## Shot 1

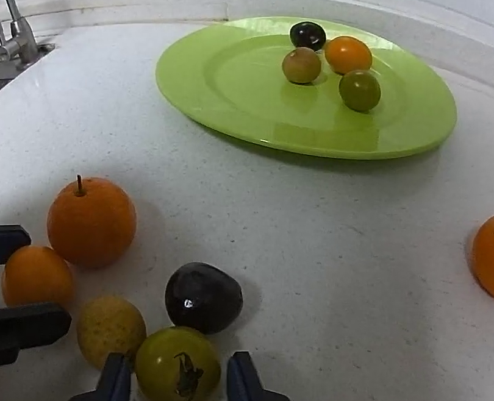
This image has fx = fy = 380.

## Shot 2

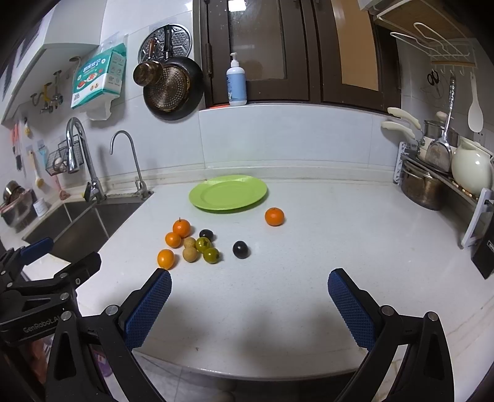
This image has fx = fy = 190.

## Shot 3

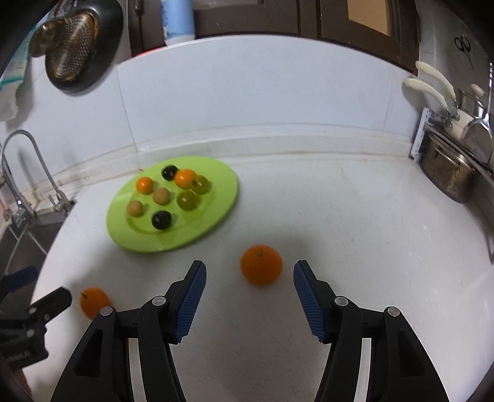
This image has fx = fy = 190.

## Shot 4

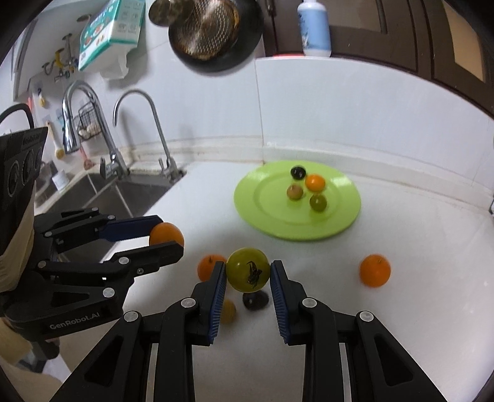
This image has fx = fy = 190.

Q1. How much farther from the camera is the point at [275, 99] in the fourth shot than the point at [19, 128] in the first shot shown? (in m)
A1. 0.120 m

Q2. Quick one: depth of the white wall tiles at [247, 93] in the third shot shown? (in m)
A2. 0.298 m

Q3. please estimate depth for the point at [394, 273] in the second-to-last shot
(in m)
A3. 0.175 m

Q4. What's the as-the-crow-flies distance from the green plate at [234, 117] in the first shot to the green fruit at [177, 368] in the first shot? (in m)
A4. 0.151 m

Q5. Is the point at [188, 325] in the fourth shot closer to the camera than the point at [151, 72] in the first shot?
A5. Yes

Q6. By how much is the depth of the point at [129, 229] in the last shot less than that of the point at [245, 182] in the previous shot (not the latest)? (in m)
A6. 0.170 m

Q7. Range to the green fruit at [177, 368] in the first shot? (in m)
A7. 0.103 m

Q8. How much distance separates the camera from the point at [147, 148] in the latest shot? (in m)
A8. 0.581 m

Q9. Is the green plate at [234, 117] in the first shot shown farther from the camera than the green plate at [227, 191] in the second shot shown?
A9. No

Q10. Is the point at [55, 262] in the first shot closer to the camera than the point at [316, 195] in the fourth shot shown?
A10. Yes

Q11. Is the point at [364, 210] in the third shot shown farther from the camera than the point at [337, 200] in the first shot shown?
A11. Yes

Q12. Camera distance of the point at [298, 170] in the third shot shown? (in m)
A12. 0.332 m

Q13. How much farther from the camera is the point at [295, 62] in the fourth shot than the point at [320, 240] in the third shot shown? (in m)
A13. 0.078 m

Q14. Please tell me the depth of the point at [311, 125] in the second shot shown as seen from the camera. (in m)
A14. 0.532 m

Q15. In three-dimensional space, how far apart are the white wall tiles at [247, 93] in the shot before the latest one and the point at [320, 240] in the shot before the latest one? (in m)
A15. 0.277 m

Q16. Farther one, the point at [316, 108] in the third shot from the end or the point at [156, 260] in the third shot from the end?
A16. The point at [316, 108] in the third shot from the end

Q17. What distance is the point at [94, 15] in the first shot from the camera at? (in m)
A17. 0.398 m

